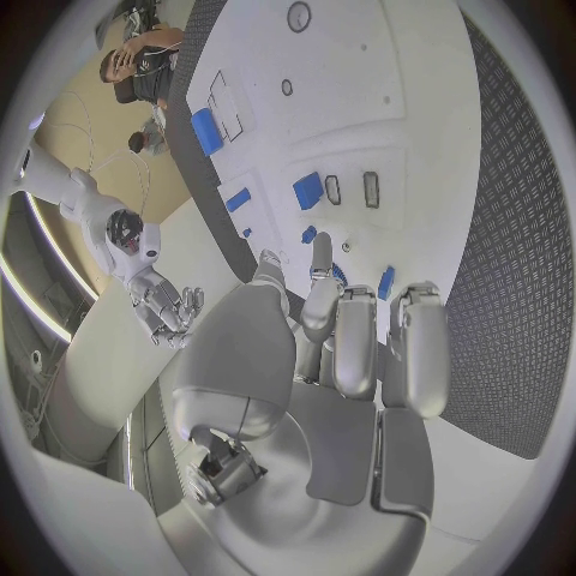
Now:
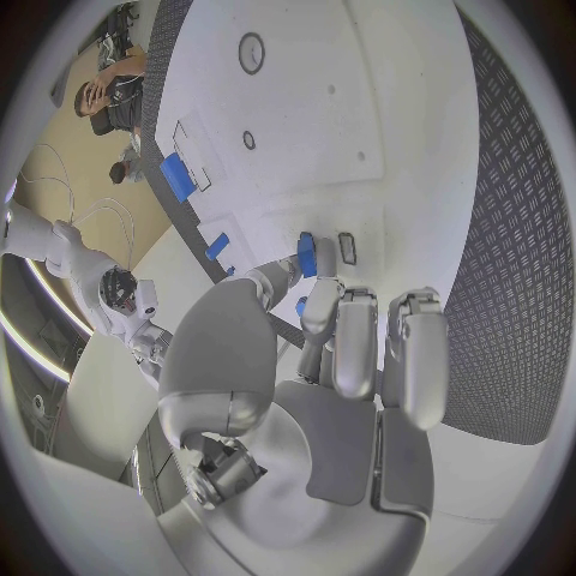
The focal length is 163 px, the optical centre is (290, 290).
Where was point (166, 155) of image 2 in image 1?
[196, 111]
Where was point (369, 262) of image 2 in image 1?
[391, 204]
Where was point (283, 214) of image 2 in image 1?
[311, 159]
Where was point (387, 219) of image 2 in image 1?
[408, 160]
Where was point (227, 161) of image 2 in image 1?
[261, 111]
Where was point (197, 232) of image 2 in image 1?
[216, 195]
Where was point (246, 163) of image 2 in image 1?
[280, 111]
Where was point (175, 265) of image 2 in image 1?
[187, 239]
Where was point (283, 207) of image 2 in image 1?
[312, 152]
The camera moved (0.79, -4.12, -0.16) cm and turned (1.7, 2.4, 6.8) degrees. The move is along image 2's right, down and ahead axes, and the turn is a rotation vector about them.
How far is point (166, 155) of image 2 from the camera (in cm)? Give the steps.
Same point in image 1: (196, 111)
Lens distortion: too large to triangulate
Estimated depth ≈ 19.9 cm
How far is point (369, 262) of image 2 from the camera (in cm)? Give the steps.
Same point in image 1: (391, 204)
Lens distortion: too large to triangulate
Estimated depth ≈ 11.1 cm
